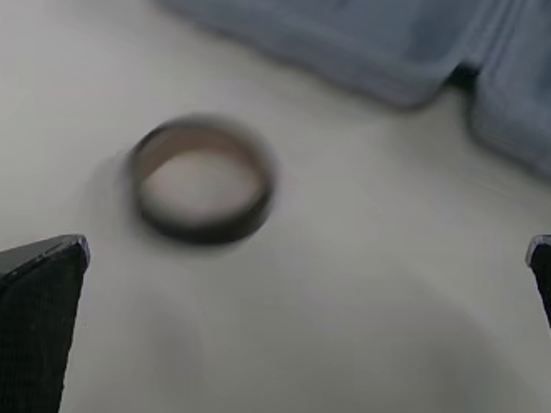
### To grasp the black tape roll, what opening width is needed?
4.2 centimeters

